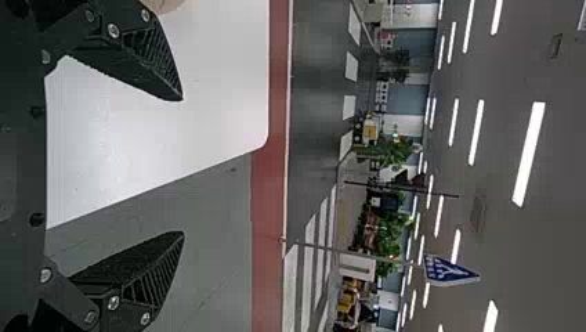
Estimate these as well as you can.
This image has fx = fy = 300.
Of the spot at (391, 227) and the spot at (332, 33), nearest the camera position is the spot at (332, 33).
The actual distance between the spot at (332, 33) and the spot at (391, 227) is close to 10.01 m.
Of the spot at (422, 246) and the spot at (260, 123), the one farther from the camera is the spot at (422, 246).
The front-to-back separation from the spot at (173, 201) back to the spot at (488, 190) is 3.18 m.
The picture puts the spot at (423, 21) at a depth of 13.17 m.
